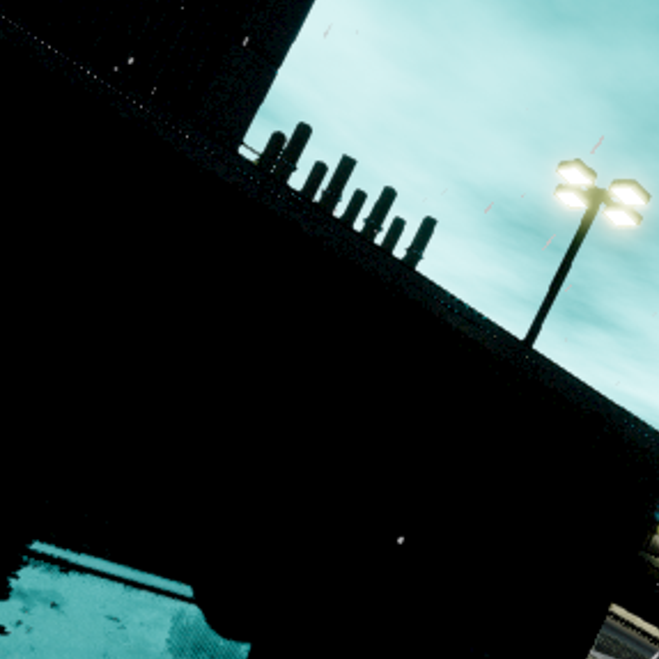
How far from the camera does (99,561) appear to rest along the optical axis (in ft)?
26.9

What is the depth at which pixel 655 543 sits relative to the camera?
4772 cm

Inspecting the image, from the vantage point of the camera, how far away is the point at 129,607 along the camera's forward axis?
7.45 m

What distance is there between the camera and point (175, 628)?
7.44 metres

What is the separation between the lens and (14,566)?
720 cm

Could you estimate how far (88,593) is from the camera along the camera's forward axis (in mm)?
7328

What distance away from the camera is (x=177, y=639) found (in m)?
7.17

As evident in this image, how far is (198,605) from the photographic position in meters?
8.01
